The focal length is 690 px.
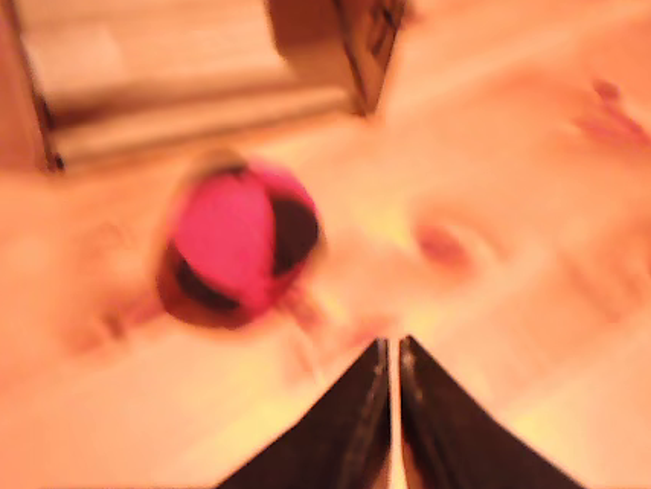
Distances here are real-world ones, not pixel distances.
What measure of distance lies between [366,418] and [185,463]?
0.156m

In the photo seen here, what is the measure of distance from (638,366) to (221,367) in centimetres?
16.5

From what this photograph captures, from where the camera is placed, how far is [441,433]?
91 mm

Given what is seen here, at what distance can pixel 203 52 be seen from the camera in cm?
29.8

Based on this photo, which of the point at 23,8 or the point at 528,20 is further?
the point at 528,20

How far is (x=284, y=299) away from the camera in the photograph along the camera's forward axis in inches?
10.69

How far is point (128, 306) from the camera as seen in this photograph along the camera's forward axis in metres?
0.262

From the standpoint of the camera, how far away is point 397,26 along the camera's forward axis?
28.3cm

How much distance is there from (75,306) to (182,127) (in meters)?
0.087

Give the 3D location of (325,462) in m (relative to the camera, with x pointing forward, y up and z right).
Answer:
(0.085, -0.026, 0.000)

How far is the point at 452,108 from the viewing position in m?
0.340

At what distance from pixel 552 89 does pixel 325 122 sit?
129mm

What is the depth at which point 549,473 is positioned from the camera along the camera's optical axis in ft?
0.267

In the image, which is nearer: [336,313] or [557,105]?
[336,313]

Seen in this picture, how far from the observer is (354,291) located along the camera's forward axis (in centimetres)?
27.8

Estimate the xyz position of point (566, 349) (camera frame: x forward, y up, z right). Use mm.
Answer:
(276, -43, 97)

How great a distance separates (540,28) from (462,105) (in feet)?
0.290

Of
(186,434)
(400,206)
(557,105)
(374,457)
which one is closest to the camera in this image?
(374,457)

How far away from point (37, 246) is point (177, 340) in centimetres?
6.6

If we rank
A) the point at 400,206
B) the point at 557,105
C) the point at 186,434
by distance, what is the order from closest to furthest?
the point at 186,434 → the point at 400,206 → the point at 557,105

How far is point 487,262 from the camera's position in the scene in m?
0.293

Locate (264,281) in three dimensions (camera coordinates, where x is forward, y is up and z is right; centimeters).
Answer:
(24.9, -1.3, -2.2)

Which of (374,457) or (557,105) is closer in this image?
(374,457)
